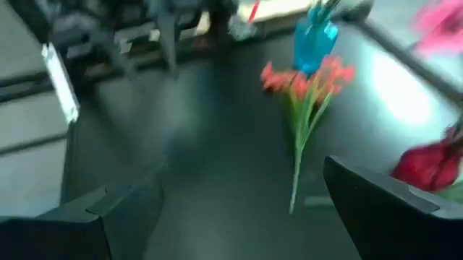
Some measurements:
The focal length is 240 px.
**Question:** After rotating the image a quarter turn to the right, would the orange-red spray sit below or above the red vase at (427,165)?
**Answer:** Above.

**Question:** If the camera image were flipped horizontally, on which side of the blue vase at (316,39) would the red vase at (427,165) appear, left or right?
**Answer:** Left.

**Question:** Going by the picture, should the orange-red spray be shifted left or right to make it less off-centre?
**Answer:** Left.

